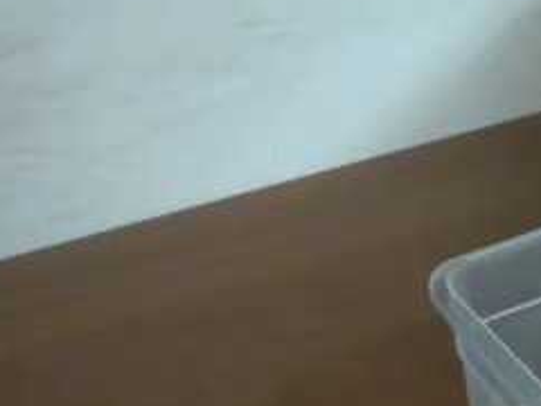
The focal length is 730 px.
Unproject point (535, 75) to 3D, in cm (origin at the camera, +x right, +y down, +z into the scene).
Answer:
(25.1, -12.1, 68.0)

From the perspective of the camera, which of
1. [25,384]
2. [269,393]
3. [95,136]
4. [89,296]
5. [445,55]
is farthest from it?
[445,55]

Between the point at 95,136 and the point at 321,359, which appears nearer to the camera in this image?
the point at 321,359

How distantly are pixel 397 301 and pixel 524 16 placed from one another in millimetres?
337

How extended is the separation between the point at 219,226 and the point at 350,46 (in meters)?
0.19

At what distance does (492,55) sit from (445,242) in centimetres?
23.3

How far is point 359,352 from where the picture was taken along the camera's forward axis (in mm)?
429

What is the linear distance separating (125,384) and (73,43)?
11.00 inches

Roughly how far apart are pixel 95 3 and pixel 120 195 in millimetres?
161

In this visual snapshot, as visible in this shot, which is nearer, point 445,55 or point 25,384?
point 25,384

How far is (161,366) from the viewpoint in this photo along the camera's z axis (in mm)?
454

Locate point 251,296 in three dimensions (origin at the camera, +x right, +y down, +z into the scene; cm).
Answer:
(-1.3, 6.4, 50.5)

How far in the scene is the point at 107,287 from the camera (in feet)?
1.83

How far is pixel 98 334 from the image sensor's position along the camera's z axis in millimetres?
500

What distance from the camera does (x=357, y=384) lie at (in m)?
0.40

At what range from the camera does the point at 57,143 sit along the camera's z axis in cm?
60.8

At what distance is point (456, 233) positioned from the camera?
52.6cm

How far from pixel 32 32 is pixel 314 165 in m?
0.26

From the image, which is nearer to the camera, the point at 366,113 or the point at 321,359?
the point at 321,359

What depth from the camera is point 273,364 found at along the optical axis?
1.424 feet

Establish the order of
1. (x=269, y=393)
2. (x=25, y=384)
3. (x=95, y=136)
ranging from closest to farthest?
(x=269, y=393)
(x=25, y=384)
(x=95, y=136)

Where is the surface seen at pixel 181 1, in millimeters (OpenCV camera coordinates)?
(-71, -162, 587)

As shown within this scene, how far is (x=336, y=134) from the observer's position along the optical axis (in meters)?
0.66
